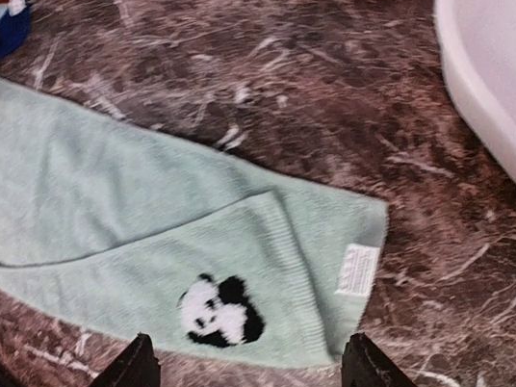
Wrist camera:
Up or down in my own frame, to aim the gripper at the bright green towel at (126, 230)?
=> down
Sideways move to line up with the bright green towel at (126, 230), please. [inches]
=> left 3.9
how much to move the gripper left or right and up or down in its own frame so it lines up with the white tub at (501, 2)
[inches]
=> right 7.7, then up 5.5
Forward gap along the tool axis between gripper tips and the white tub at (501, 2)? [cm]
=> 16.2
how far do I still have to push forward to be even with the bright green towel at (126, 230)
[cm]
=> 15.0
